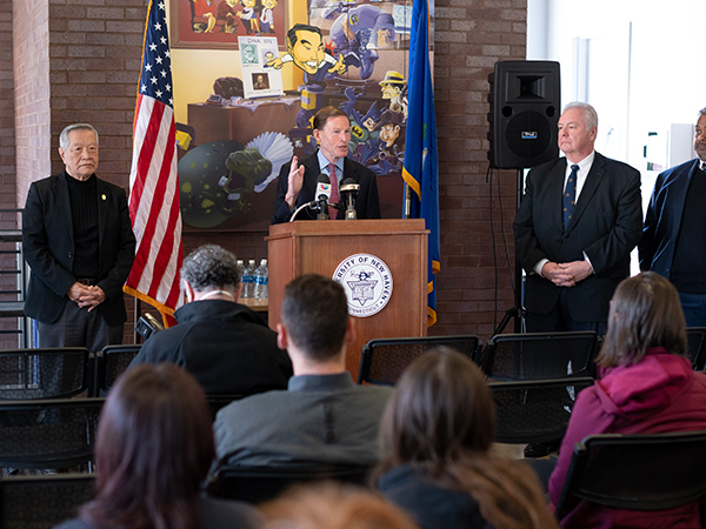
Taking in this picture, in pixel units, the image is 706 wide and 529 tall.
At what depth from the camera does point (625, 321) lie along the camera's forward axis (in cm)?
241

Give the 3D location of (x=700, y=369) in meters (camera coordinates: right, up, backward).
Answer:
(1.54, -0.47, -3.82)

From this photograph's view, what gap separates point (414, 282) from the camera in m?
3.93

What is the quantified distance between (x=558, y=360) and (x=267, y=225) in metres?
2.69

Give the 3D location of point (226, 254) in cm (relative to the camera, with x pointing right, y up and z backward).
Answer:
(-44, 3, -289)

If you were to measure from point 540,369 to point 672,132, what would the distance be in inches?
204

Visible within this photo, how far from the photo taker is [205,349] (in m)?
2.52

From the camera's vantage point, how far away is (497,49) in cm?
615

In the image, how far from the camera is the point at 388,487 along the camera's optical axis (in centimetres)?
152

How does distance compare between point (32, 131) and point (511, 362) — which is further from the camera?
point (32, 131)

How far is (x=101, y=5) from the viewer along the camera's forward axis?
5265 mm

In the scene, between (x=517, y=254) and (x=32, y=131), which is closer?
(x=517, y=254)

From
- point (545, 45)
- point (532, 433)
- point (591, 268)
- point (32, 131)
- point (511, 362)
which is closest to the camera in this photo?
point (532, 433)

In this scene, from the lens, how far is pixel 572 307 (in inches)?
186

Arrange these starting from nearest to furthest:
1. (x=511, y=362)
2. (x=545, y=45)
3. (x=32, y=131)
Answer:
(x=511, y=362)
(x=32, y=131)
(x=545, y=45)

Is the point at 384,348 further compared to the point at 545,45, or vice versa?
the point at 545,45

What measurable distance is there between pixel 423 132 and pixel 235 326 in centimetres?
308

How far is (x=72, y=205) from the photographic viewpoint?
14.1 feet

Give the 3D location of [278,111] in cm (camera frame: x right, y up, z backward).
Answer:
(-50, 103, -564)

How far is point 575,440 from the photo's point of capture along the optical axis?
242 cm

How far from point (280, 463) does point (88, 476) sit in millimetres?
428

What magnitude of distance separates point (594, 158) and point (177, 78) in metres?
2.66

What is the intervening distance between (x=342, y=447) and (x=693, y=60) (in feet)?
23.7
